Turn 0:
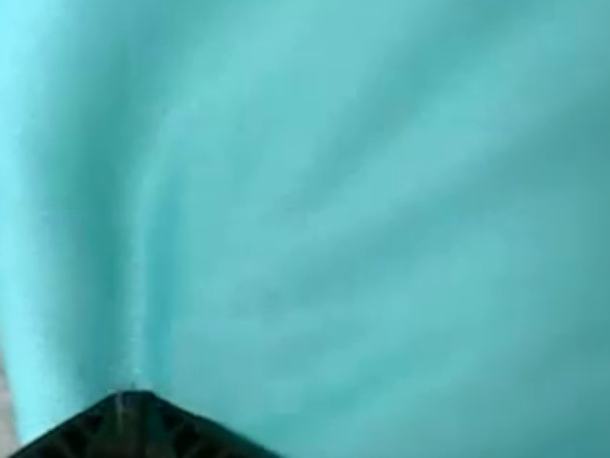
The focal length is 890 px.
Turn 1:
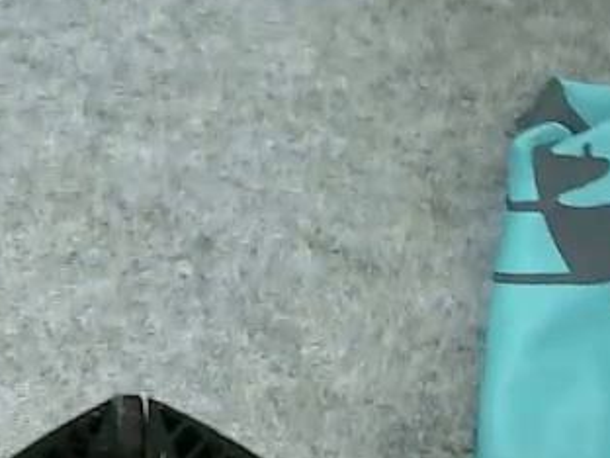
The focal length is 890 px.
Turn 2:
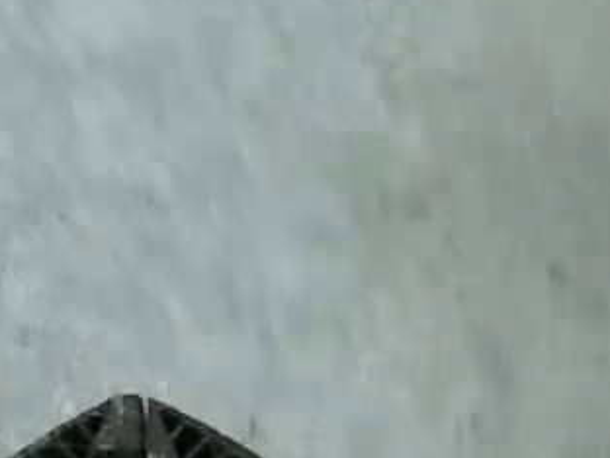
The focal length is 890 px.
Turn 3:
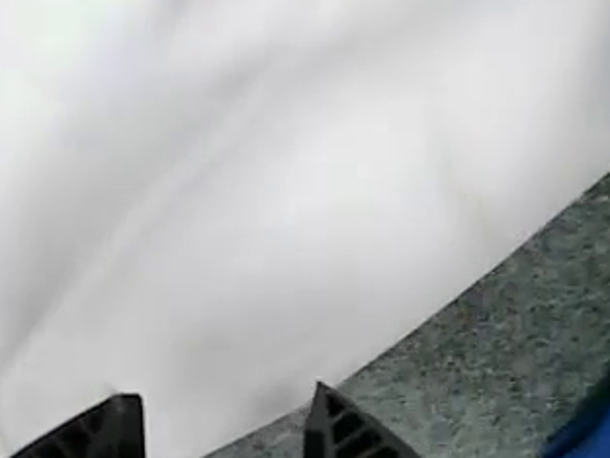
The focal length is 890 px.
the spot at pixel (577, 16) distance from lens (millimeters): 140
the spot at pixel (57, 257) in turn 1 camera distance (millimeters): 239
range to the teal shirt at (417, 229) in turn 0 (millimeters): 118
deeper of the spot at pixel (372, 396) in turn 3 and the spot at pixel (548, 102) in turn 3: spot at pixel (372, 396) in turn 3
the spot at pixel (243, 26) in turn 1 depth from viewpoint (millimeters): 244
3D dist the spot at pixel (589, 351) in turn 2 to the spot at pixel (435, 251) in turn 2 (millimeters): 53
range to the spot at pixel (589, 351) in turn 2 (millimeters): 269
